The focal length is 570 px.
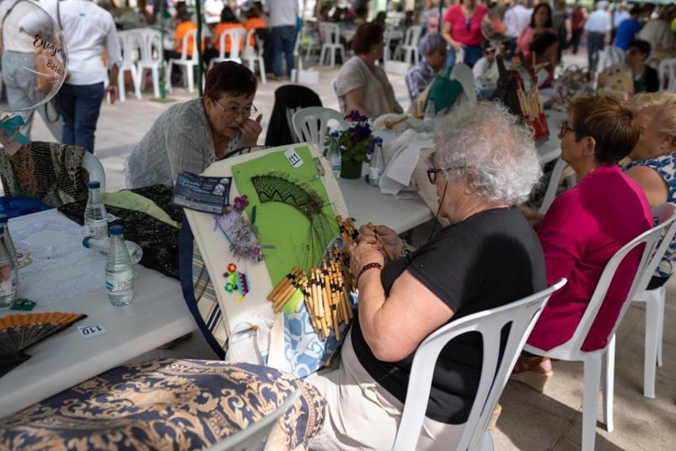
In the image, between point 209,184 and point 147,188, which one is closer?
point 209,184

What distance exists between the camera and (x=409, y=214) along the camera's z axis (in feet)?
8.13

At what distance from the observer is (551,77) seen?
5.88m

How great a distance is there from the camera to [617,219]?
6.48 feet

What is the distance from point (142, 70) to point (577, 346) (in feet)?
26.9

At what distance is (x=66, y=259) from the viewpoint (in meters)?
1.89

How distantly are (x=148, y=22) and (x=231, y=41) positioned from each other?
8.92 ft

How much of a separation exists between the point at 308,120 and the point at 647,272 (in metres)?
2.28

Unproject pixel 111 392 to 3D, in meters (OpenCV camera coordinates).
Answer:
(-0.54, 0.40, 1.37)

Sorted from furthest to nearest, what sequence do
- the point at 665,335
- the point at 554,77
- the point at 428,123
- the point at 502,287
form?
the point at 554,77 > the point at 428,123 > the point at 665,335 > the point at 502,287

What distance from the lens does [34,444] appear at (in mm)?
1089

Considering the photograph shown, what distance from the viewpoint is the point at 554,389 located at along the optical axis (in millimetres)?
2668

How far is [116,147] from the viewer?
6074 mm

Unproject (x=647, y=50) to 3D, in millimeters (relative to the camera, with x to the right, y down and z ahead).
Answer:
(3564, -2017, 6598)

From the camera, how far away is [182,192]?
161 centimetres

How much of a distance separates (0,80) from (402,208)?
1.59 m

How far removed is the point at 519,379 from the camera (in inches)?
105

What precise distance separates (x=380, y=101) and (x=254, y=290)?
10.5 feet

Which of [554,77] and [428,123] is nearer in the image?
[428,123]

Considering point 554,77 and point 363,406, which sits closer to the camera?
point 363,406

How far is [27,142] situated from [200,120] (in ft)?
3.04

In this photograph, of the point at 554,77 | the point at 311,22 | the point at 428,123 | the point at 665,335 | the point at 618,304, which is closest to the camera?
the point at 618,304

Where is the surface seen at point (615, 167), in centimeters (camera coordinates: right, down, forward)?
(102, -21, 211)
